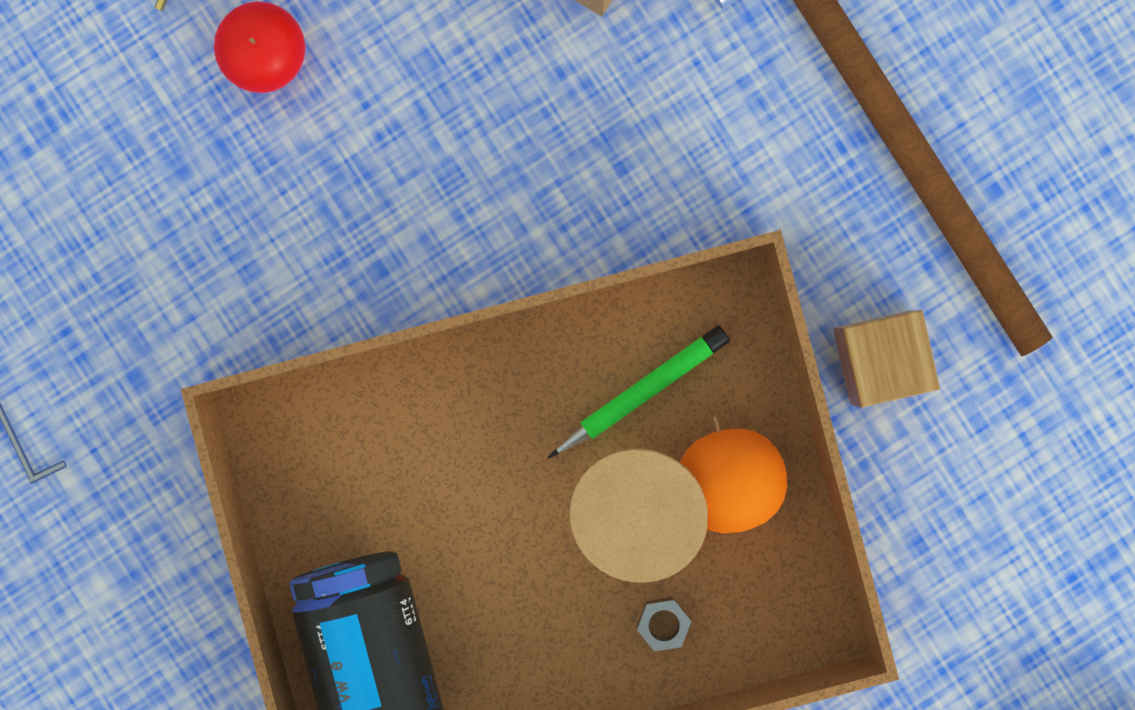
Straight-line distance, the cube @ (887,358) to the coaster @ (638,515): 19 cm.
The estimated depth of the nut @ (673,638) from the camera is 143 cm.
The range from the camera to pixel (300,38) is 141 cm.
